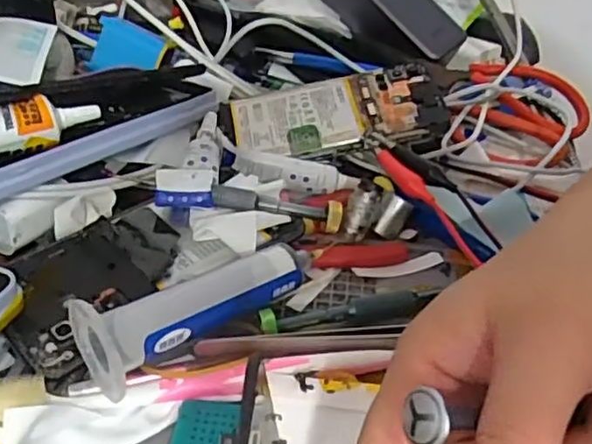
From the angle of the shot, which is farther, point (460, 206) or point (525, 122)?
point (525, 122)

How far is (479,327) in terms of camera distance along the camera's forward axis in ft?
0.665

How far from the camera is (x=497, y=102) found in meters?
0.513

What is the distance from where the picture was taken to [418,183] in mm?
362

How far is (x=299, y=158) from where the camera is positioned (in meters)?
0.397

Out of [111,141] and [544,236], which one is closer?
[544,236]

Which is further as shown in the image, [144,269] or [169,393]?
[144,269]

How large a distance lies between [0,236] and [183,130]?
0.447 ft

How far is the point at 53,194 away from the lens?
13.13 inches

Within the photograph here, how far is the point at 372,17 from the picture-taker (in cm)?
55.1

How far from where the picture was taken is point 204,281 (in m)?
0.289

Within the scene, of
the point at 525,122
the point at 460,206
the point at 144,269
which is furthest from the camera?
the point at 525,122

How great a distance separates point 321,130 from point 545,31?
681mm

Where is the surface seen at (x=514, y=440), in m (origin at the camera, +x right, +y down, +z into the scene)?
(0.060, 0.060, 0.174)

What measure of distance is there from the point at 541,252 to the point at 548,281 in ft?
0.057

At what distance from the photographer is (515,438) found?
0.573ft

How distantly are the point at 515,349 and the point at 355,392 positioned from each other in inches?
3.97

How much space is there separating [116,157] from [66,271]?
0.094 meters

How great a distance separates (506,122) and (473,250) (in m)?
0.183

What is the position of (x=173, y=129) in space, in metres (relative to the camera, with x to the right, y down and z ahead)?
(-0.078, -0.059, 0.401)

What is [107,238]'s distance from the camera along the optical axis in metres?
0.323

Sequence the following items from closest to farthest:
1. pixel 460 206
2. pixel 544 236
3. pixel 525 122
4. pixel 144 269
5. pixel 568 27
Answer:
pixel 544 236 < pixel 144 269 < pixel 460 206 < pixel 525 122 < pixel 568 27

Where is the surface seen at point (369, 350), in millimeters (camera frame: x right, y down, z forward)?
(34, 59, 291)
